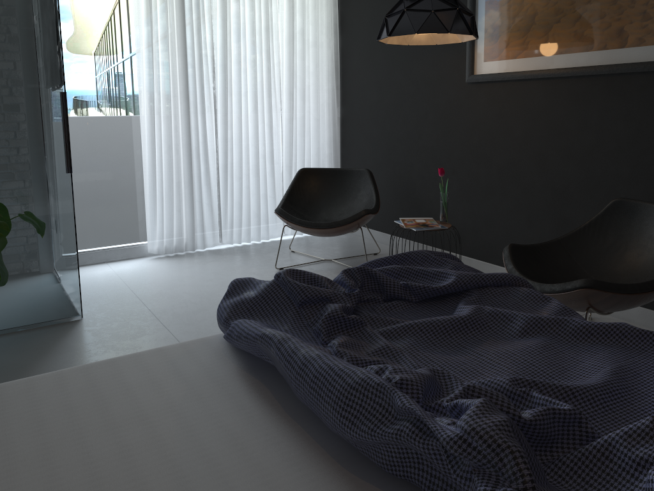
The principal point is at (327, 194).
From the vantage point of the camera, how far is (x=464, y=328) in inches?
62.4

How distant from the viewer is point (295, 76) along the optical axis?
500cm

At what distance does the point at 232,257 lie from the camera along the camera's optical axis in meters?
4.51

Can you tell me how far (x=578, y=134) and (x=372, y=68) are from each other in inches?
80.3

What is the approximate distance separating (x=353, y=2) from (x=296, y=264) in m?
2.37

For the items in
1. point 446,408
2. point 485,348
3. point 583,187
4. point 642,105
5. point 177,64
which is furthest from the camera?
point 177,64

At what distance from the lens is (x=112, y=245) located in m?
4.46

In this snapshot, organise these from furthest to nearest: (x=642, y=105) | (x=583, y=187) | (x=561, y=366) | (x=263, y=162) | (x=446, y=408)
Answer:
(x=263, y=162) > (x=583, y=187) > (x=642, y=105) > (x=561, y=366) > (x=446, y=408)

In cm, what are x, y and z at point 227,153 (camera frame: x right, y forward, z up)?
(-83, 470, 35)

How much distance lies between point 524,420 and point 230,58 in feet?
13.4

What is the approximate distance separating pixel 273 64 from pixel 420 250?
321cm

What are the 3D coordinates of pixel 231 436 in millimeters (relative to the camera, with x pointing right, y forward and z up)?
(-214, 1267, -541)

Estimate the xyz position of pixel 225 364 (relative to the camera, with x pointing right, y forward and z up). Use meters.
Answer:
(-0.29, 1.63, -0.49)

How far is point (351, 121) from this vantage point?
516cm

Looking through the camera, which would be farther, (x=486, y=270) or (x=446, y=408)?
(x=486, y=270)

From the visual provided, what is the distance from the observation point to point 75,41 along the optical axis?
4.15m

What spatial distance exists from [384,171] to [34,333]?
2.89 metres

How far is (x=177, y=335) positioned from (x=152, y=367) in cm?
140

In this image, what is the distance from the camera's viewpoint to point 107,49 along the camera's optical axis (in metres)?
4.27

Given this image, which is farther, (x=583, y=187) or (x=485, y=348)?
(x=583, y=187)

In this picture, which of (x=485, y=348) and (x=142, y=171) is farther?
(x=142, y=171)

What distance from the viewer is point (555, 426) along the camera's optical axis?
1118mm

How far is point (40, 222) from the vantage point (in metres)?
2.64
